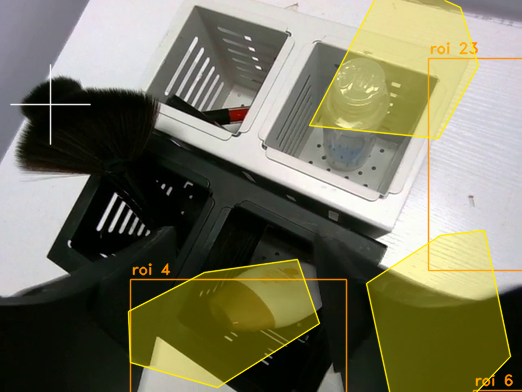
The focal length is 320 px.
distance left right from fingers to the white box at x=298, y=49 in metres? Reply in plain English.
Close to 0.031 m right.

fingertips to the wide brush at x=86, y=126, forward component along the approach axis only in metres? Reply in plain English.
The wide brush at x=86, y=126: 0.051 m.

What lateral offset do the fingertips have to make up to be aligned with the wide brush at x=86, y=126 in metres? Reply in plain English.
Roughly 0.082 m left for the wide brush at x=86, y=126.

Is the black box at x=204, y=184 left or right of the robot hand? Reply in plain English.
Left.

